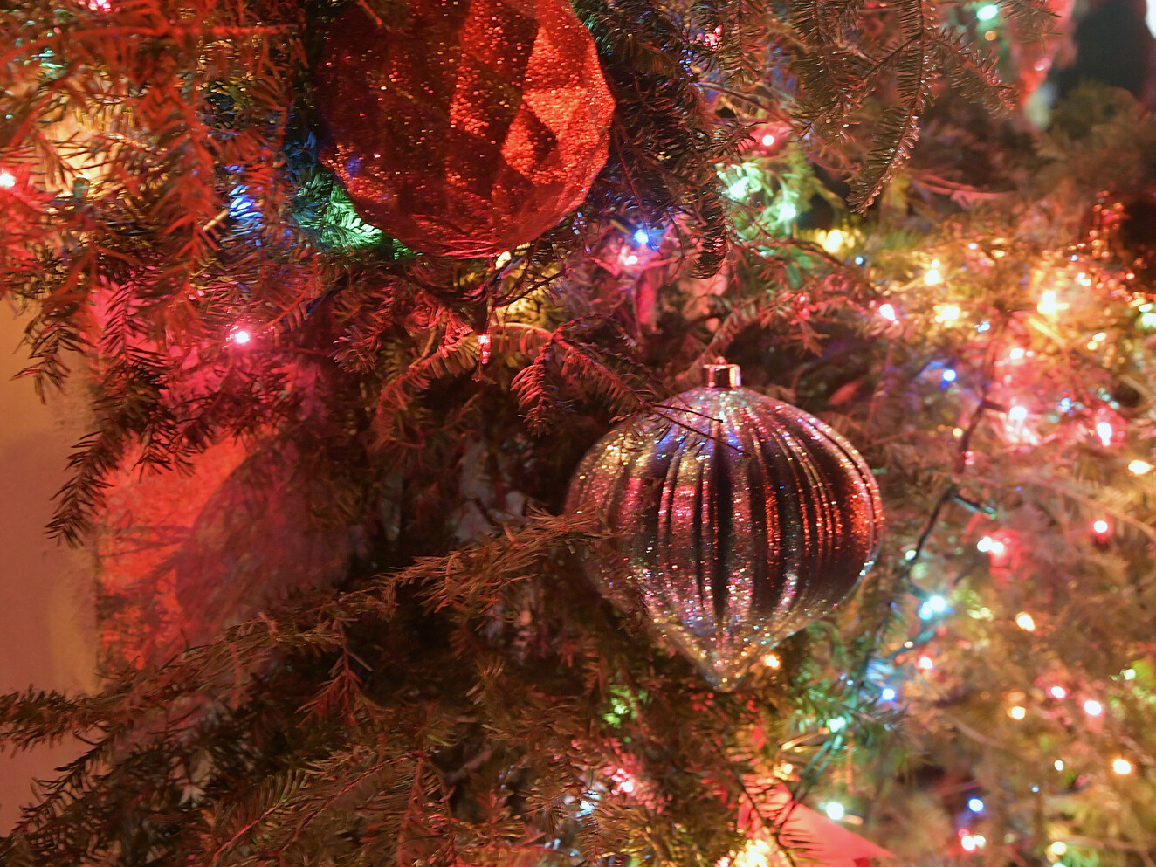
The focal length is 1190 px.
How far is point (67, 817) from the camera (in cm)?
46.9
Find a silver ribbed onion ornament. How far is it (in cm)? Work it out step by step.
Location: (727, 519)
Edges: (574, 479), (872, 558)
Size in the image = √((872 − 574)² + (558 − 479)²) = 308 px
True size ≈ 13.8 cm
Distance from the camera = focal length × true size ÷ size in the image = 1190 × 13.8 ÷ 308 = 53.3 cm
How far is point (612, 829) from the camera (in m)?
0.496
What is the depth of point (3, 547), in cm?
58.8
